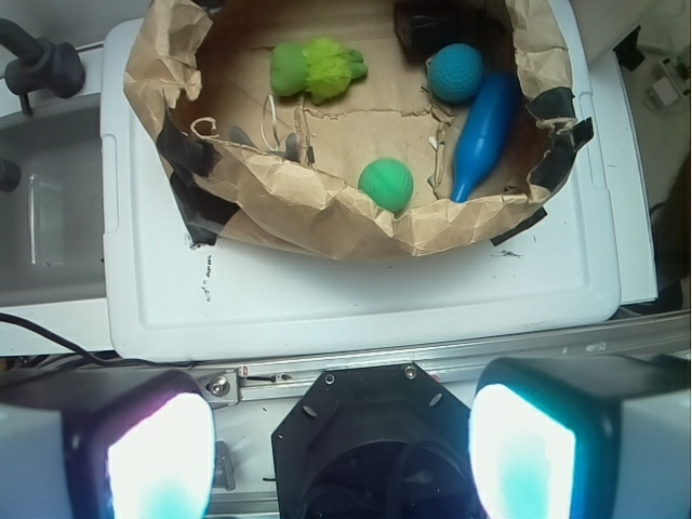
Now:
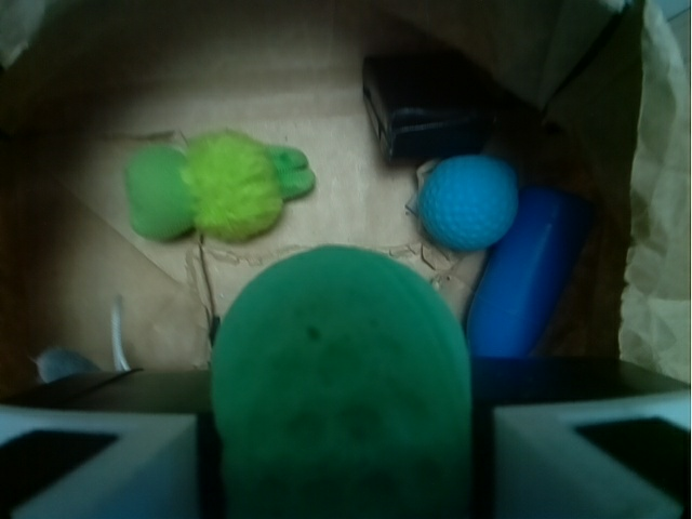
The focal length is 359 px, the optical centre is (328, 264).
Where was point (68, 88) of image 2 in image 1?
[234, 21]
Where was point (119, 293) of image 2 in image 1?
[254, 134]
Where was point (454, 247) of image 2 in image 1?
[451, 99]
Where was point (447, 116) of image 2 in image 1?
[438, 19]
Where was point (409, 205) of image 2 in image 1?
[423, 86]
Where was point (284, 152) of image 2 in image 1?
[352, 51]
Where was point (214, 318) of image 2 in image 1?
[309, 146]
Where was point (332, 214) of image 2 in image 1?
[378, 91]
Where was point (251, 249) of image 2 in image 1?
[331, 110]
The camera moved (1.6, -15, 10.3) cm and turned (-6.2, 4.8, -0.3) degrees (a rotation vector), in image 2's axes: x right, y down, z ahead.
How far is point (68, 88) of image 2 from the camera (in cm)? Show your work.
In image 1: (234, 21)
Lens distortion: too large to triangulate
Depth by eye ≈ 14.5 cm
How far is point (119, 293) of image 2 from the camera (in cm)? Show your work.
In image 1: (254, 134)
Lens distortion: small
Corrected for the turn = (254, 134) rotated by (6.2, -4.8, 0.3) degrees = (218, 84)
Shift in y = 84 - 293 = -209 px
Pixels from centre = 84 - 264 = -180 px
Depth = (focal length * move down - pixels from centre * move ahead) / shift = (359 * (-15) - (-180) * 10.3) / (-209) = (-5385 - (-1854)) / (-209) = -3531 / (-209) = 16.9 cm
